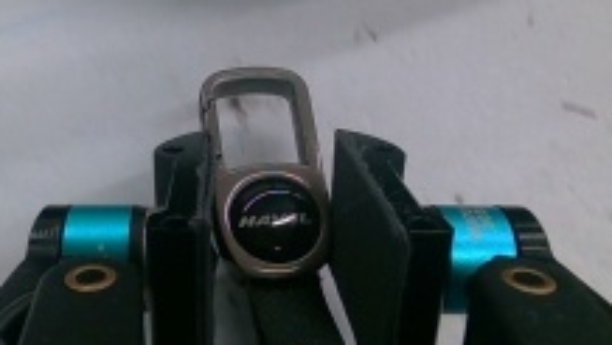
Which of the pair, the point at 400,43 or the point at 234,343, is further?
the point at 400,43

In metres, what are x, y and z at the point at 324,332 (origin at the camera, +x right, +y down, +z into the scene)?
(0.002, 0.024, 0.092)

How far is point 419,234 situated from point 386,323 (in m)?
0.01

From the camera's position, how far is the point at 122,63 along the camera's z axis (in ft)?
0.42

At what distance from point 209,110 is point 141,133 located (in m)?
0.02

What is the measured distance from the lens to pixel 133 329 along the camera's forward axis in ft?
0.19

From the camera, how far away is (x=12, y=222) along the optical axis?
0.10 m

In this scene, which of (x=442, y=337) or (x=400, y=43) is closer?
(x=442, y=337)

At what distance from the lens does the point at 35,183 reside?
109 millimetres

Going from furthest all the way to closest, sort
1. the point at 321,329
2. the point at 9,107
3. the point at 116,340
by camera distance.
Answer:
the point at 9,107
the point at 321,329
the point at 116,340

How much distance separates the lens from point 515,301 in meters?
0.07

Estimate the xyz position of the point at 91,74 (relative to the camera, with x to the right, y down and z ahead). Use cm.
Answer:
(-4.6, -2.1, 12.5)

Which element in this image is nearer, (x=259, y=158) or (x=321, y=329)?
(x=321, y=329)

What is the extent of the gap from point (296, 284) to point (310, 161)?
0.92 inches

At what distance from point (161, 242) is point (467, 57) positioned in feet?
0.36

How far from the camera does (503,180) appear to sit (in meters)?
0.14

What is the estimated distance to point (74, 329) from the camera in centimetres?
5.8

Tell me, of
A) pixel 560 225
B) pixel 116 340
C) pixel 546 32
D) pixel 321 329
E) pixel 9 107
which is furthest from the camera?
pixel 546 32

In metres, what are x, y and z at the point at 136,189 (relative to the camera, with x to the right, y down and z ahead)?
(-0.033, 0.003, 0.114)

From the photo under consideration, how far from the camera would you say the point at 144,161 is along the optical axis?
0.12 metres

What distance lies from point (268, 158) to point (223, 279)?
0.03 meters

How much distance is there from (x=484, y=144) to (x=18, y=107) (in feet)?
0.33

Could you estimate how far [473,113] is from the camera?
14.7 centimetres
